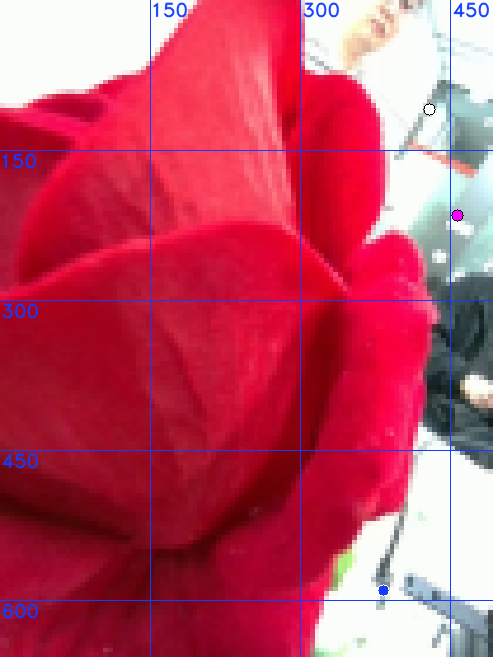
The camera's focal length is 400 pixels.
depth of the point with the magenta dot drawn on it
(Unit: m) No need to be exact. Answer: 4.7 metres
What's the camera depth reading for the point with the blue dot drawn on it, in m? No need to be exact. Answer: 0.5 metres
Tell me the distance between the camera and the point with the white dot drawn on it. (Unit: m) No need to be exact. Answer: 4.6 metres
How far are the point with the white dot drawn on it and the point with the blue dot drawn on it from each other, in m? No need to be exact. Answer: 5.4 metres
